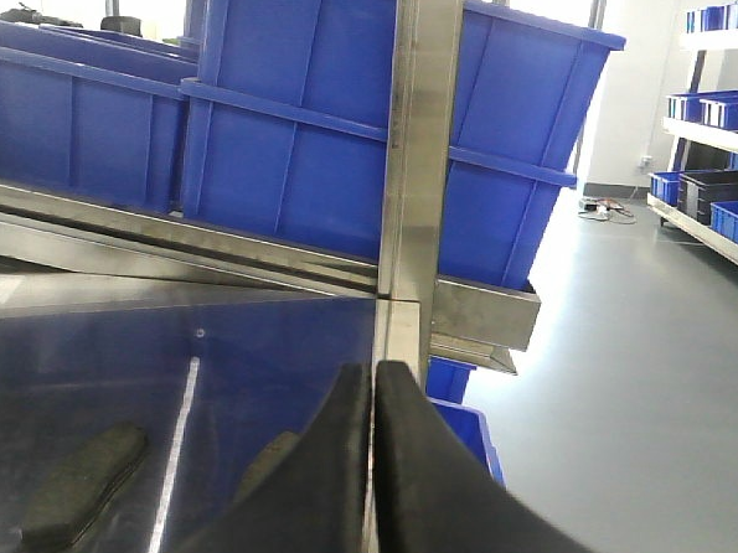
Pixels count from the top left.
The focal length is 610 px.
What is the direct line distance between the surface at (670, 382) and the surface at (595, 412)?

approximately 16.1 in

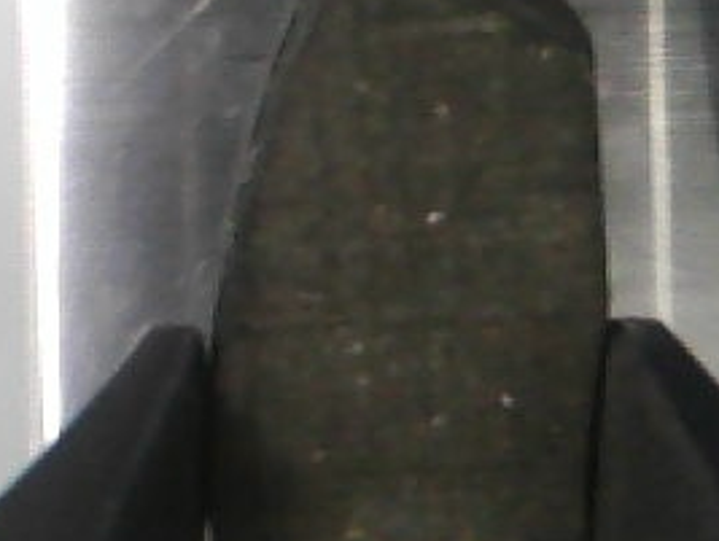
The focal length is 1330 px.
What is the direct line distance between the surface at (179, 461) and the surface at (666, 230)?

approximately 4.5 in

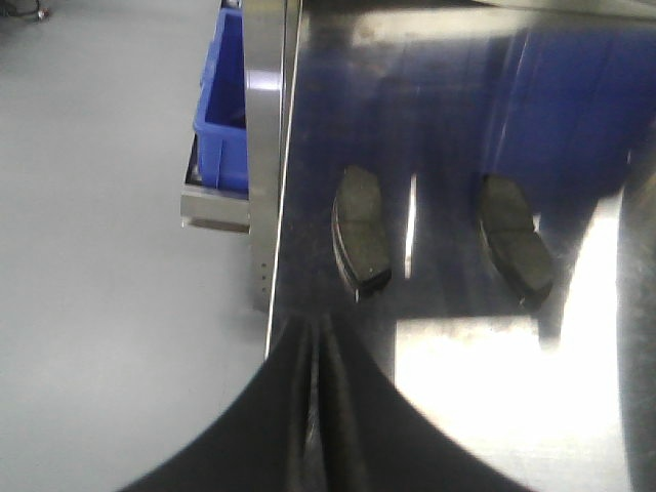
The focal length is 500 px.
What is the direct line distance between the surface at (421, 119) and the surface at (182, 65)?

approximately 53.9 in

